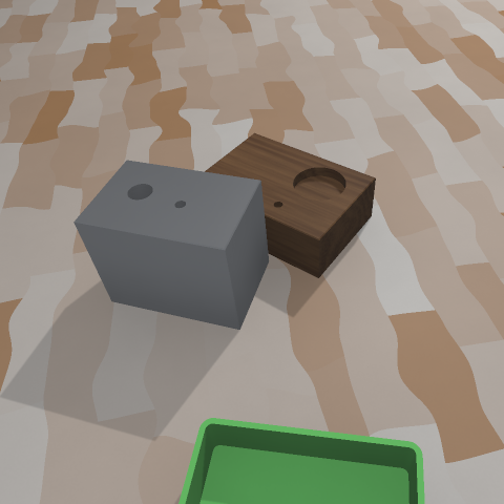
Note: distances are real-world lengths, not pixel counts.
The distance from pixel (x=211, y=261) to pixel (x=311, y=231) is 5.7 cm.
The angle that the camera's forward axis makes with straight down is 44°.
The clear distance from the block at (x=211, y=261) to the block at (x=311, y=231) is 0.4 cm.
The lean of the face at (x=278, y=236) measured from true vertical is 0°.
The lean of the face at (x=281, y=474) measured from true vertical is 90°.
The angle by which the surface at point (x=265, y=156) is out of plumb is 90°.
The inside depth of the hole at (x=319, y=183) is 0.6 cm.
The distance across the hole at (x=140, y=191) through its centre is 1.1 cm.
